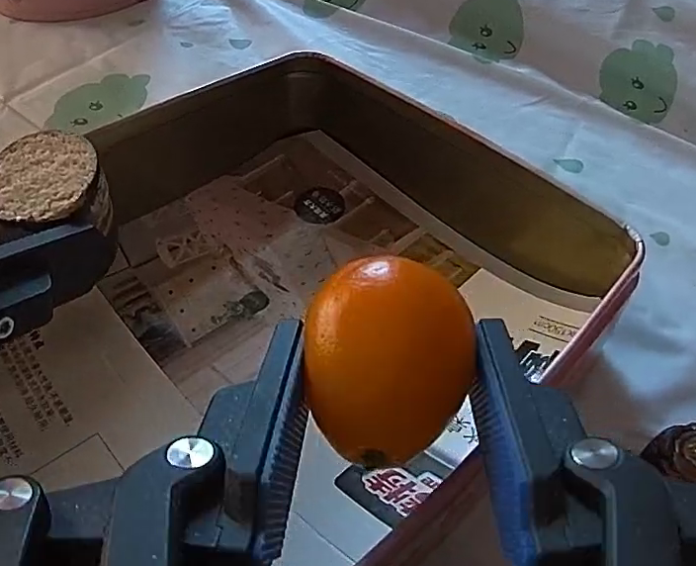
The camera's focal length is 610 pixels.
- How far off is the orange near [388, 357] from whoever took this picture in cm?
- 10.0 centimeters
- Camera-to-spot at pixel [37, 439] range in cm?
- 15.3 centimeters
- Measure the orange near [388, 357] to the spot at pixel [429, 203], straight line. I need it in cm.
- 13.0 centimeters
- Which one is closer to the lens, the spot at pixel [206, 297] or the spot at pixel [348, 271], in this image?
- the spot at pixel [348, 271]
- What's the spatial distance between the spot at pixel [536, 292] and the spot at pixel [206, 297] in cm?
- 10.9 centimeters
- Estimate the distance between the camera and the spot at pixel [605, 379]. I need it in cm.
- 18.0 centimeters
- Between the spot at pixel [41, 5] and the spot at pixel [348, 271], what's the distance in cm?
- 33.5 centimeters
